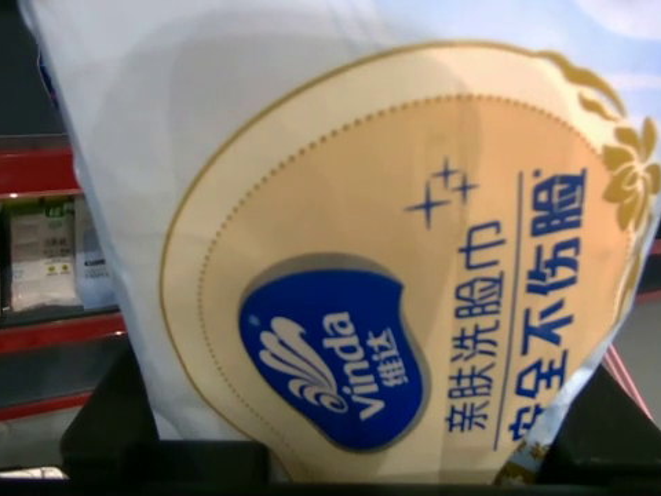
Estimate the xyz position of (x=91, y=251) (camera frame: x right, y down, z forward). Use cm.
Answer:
(-36.5, 0.6, 65.5)

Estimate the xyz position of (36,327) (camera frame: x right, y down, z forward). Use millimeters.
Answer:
(-438, 118, 631)

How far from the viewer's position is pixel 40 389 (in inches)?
36.34

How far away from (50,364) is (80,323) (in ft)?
1.319

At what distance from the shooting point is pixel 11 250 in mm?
651

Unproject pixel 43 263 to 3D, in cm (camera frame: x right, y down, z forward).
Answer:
(-44.4, 2.5, 65.6)

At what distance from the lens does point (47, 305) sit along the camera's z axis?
64.4cm

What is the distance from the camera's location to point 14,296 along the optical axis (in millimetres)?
630

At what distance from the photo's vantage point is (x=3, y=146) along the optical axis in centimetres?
31.3

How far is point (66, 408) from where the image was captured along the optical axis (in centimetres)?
90.4

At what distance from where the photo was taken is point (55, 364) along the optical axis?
947 mm

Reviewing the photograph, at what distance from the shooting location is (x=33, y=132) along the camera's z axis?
323mm

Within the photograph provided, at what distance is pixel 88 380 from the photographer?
0.951m
